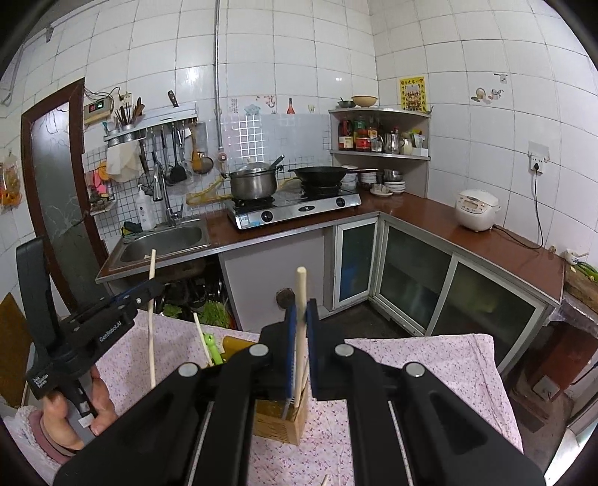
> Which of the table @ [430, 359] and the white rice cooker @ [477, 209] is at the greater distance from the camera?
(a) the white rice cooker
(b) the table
a
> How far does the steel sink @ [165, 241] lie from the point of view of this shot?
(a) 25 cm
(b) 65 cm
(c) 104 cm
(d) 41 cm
c
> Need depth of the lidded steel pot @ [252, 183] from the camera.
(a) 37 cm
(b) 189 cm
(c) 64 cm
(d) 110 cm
d
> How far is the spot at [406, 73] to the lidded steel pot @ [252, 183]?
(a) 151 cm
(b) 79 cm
a
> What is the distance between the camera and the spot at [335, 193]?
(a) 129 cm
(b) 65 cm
a
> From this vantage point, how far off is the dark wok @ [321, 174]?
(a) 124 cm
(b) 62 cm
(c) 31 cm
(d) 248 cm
a
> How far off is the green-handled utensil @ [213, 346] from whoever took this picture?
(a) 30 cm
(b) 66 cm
a
